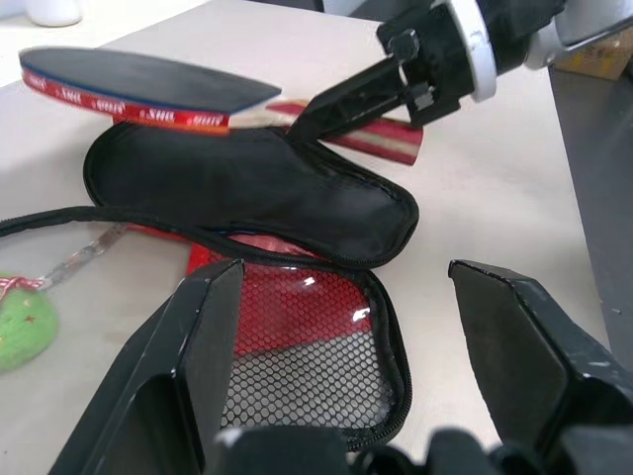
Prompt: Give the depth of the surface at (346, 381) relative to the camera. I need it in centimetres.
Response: 19.5 centimetres

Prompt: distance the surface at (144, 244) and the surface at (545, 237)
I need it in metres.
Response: 0.282 metres

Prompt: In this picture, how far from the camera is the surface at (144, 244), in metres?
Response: 0.261 metres

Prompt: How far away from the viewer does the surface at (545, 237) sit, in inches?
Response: 11.0 inches

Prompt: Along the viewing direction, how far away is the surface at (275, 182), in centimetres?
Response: 30.6 centimetres

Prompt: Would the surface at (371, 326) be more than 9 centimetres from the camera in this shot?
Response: Yep

